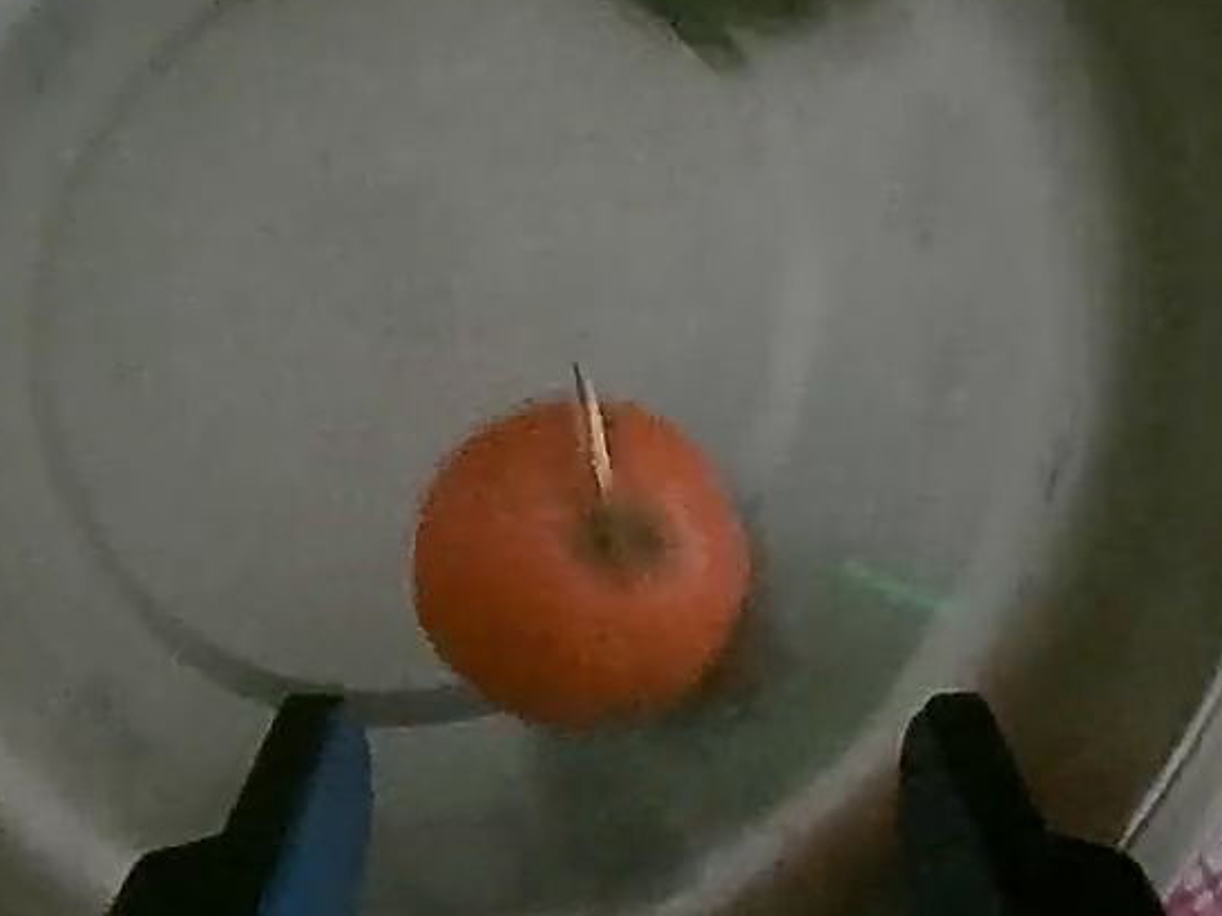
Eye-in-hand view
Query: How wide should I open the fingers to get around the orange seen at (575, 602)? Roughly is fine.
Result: approximately 0.04 meters
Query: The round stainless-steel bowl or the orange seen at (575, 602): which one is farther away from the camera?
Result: the round stainless-steel bowl
